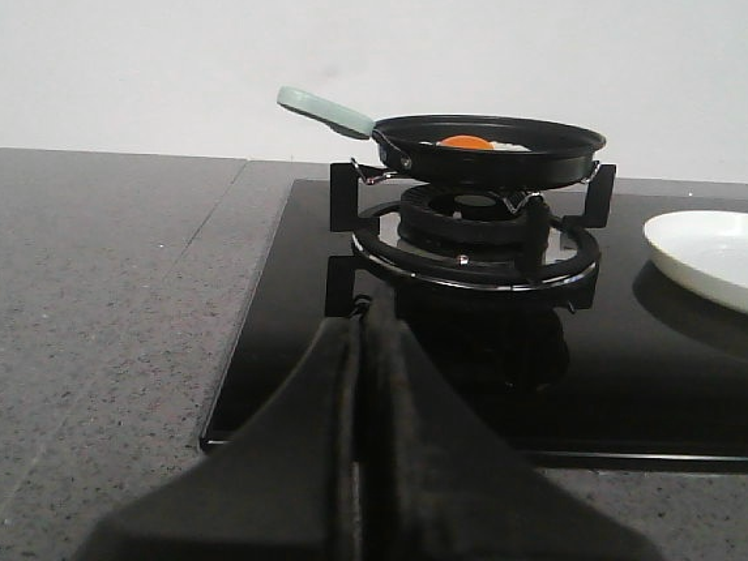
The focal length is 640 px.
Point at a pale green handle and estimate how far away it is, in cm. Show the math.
Location: (324, 108)
Edges: (278, 95), (370, 131)
Apparent size = sqrt((370 - 278)^2 + (131 - 95)^2) = 99 px
Physical size: about 6.1 cm
Depth = focal length * physical size / apparent size = 640 * 6.1 / 99 = 39.4 cm
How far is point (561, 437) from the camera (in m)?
0.268
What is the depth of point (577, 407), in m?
0.289
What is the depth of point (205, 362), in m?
0.316
